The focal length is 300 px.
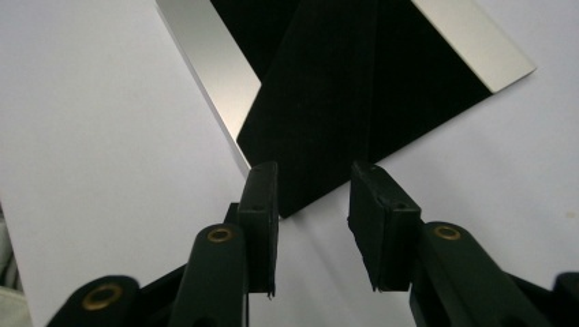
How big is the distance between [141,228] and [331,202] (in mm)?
99

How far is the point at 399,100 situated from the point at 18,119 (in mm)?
219

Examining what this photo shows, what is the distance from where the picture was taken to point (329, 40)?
16.5 cm

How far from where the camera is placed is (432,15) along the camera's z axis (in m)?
0.173

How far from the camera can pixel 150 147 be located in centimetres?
16.4

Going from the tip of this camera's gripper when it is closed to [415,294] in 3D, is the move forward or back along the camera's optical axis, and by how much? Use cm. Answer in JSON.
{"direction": "back", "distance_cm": 4.1}

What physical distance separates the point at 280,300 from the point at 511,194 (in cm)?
12.5

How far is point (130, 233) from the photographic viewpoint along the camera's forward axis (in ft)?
0.502

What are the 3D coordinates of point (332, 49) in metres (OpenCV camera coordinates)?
(0.024, -0.063, 0.164)

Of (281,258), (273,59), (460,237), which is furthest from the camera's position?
(273,59)

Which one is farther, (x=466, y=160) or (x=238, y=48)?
(x=238, y=48)

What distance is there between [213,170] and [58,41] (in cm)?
13.6

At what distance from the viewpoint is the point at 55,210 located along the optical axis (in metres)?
0.158

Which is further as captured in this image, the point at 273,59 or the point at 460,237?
the point at 273,59

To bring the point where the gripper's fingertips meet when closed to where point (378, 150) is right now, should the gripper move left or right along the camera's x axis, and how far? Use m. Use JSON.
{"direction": "right", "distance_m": 0.037}

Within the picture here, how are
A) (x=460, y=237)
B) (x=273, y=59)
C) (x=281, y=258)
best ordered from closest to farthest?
(x=460, y=237) → (x=281, y=258) → (x=273, y=59)

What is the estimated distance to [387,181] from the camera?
0.282 ft

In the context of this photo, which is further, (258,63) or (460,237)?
(258,63)

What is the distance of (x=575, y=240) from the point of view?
139mm

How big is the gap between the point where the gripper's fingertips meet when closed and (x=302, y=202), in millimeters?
37

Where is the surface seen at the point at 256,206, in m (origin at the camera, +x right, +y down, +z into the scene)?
(-0.008, 0.011, 0.075)

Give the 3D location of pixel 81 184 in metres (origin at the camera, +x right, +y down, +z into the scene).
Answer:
(-0.114, 0.012, 0.161)

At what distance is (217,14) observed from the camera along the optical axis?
182 mm

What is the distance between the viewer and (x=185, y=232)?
15.2 cm

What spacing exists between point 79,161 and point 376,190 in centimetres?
16.4

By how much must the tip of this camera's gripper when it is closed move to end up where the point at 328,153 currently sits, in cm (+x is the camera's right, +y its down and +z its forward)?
(1.1, -1.2, 4.0)

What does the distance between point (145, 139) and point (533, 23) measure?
0.755ft
